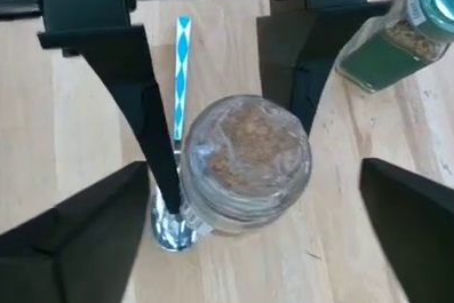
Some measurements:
If we only count the gripper's forward direction, how far is the jar located at x=404, y=39 from the fingertips? Use a full sentence.
Answer: Looking down the gripper's axis, the fingertips are behind the jar located at x=404, y=39 by 147 mm.
what correction lines the end effector up with the jar located at x=404, y=39? horizontal and vertical
Use a full sentence.
Answer: Depth aside, aligning with the jar located at x=404, y=39 needs a move of 112 mm right and 14 mm up.
